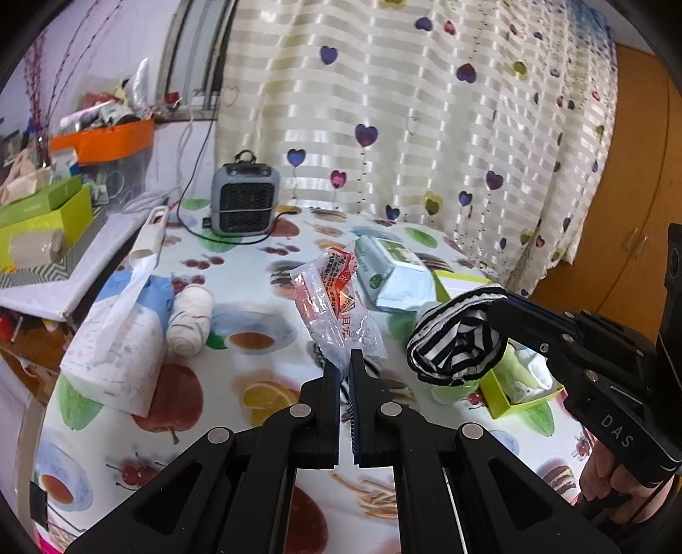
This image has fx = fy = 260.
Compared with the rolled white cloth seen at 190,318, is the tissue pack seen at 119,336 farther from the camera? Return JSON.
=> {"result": false}
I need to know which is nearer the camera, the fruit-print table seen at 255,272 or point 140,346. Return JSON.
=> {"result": "point 140,346"}
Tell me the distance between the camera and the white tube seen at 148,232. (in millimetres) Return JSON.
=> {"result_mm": 346}
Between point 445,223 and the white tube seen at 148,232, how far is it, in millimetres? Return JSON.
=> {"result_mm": 778}
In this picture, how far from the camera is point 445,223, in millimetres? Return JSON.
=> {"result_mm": 762}
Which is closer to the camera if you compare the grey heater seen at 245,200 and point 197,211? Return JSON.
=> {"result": "grey heater seen at 245,200"}
